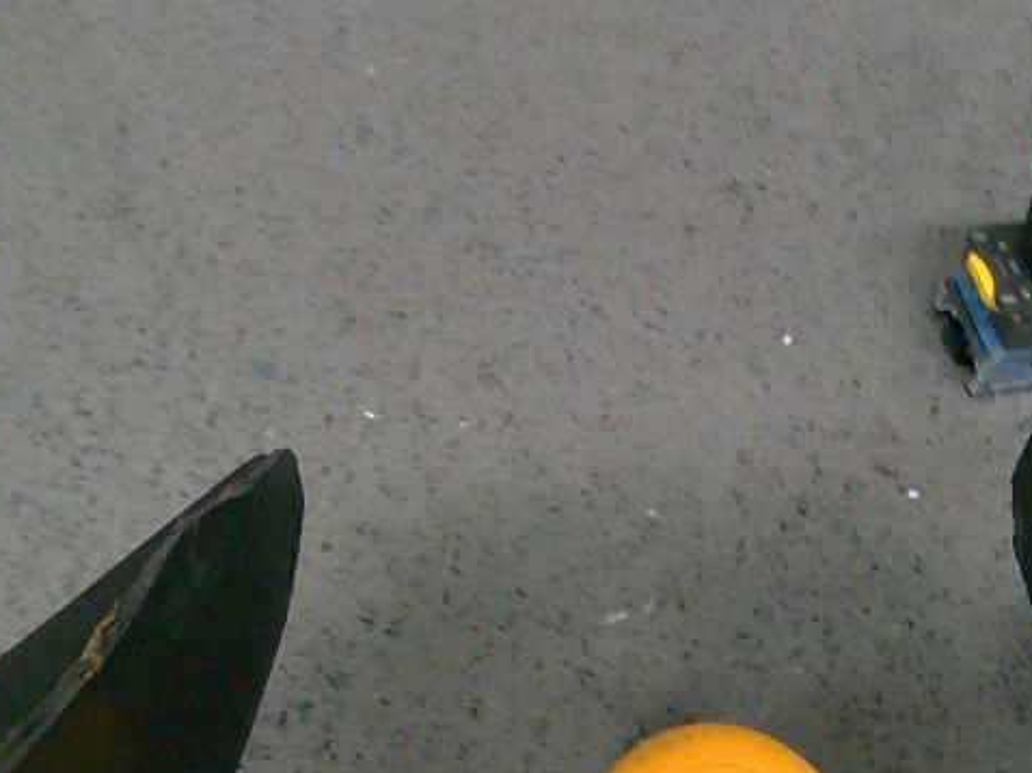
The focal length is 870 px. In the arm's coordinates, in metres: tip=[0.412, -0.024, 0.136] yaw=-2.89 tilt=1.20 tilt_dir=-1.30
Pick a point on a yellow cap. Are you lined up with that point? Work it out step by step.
Yellow cap: at (715, 765)
Spot straight below the gripper: (623, 687)
Offset right in the picture ≈ 0.010 m
Offset up in the picture ≈ -0.027 m
Picture right, in the arm's axes = (cos(yaw), sin(yaw)) = (cos(-2.89), sin(-2.89)) = (-0.969, -0.249)
Picture up, in the arm's axes = (-sin(yaw), cos(yaw)) = (0.249, -0.969)
Move = offset right · picture right + offset up · picture up = 0.010 · (-0.969, -0.249) + (-0.027) · (0.249, -0.969) = (-0.016, 0.024) m
New position = tip + move = (0.412, -0.024) + (-0.016, 0.024) = (0.396, 0.000) m
Distance to move = √((-0.016)² + 0.024²) = 0.029 m
Lined up (within 0.02 m)? 0.029 ≥ 0.02, so no
